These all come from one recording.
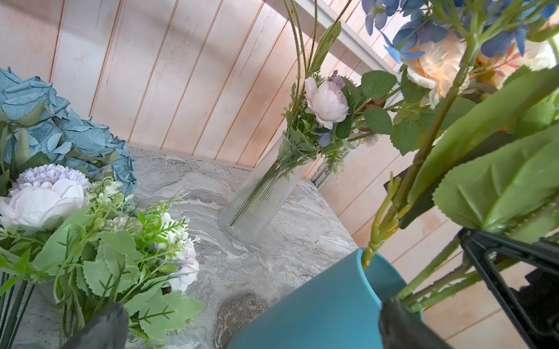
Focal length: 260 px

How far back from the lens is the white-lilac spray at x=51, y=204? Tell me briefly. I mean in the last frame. 17.7 centimetres.
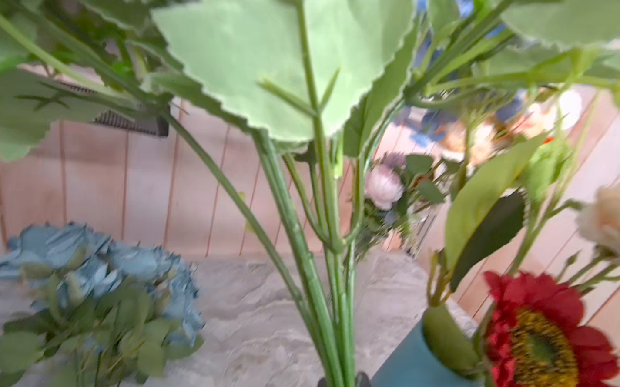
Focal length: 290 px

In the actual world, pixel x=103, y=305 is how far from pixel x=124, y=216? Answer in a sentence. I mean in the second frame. I'd say 22.2 centimetres.
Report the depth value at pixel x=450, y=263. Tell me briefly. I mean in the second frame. 24.7 centimetres from the camera.
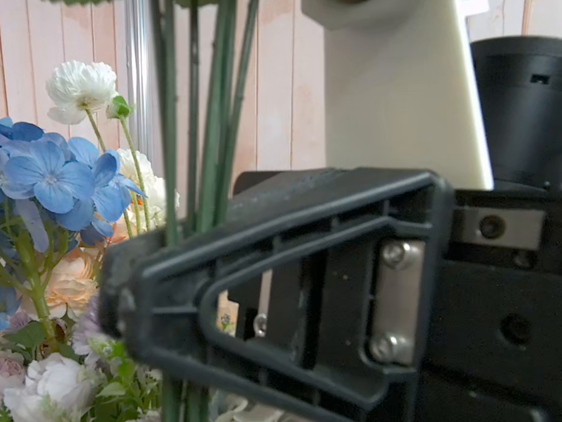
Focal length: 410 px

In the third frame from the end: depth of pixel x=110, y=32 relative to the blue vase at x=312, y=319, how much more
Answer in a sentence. It's 14.4 centimetres farther away.
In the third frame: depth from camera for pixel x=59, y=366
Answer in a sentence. The camera is 19.3 centimetres from pixel x=59, y=366.
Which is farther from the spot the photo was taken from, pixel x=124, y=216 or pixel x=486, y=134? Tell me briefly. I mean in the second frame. Probably pixel x=124, y=216.
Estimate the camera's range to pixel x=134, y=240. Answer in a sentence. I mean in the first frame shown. That's 21.5 centimetres.
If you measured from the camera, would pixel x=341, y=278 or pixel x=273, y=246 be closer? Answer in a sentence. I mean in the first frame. Pixel x=341, y=278 is closest.
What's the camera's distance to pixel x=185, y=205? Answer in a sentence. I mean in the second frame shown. That's 56.9 centimetres.
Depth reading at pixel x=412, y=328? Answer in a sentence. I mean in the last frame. It's 10.5 centimetres away.
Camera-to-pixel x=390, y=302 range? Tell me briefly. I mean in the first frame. 9.4 centimetres or so.
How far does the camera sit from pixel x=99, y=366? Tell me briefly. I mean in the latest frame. About 19.8 centimetres.
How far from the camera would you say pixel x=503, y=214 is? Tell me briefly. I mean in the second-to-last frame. Roughly 24.1 centimetres.
